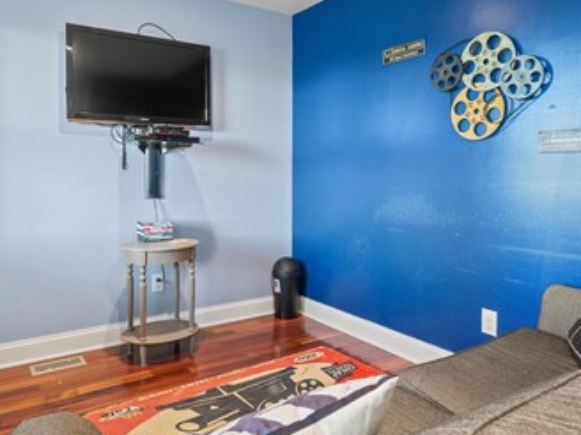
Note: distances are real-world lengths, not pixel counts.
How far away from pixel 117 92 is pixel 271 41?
144 cm

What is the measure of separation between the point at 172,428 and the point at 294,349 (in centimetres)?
118

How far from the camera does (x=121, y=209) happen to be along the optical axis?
118 inches

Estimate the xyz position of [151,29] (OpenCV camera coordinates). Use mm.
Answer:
(-1007, -1369, 2954)

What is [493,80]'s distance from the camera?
7.52ft

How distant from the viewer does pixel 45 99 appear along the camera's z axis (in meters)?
2.64

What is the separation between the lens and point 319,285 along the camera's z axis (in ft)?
11.9

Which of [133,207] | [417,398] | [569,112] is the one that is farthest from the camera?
[133,207]

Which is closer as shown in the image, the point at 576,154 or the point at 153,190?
the point at 576,154

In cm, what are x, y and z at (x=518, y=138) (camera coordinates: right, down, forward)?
(115, -42, 225)

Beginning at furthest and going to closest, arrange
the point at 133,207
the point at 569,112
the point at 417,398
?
the point at 133,207
the point at 569,112
the point at 417,398

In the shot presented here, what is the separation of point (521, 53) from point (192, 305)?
2441 mm

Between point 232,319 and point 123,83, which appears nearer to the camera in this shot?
point 123,83

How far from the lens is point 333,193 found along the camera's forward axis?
341cm

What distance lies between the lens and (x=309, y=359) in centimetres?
278

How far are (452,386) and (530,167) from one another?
1246 millimetres

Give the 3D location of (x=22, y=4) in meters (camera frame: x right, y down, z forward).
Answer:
(-1.68, -1.34, 2.50)

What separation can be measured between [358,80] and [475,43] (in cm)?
92

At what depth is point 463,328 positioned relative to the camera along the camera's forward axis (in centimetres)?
261

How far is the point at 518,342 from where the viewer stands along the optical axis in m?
1.92

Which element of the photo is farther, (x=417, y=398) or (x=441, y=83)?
(x=441, y=83)

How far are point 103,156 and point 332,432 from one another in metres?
2.69

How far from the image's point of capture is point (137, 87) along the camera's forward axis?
2.81 meters
